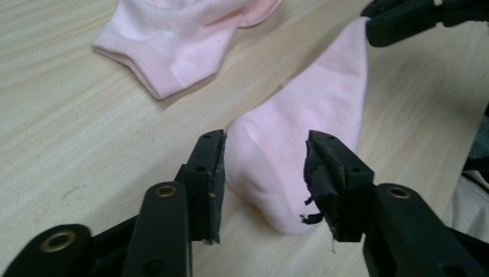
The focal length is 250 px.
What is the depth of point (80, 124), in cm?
14.2
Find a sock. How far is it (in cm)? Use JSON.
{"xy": [318, 103], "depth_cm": 16.8}
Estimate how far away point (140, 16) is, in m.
0.171
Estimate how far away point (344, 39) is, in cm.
17.3
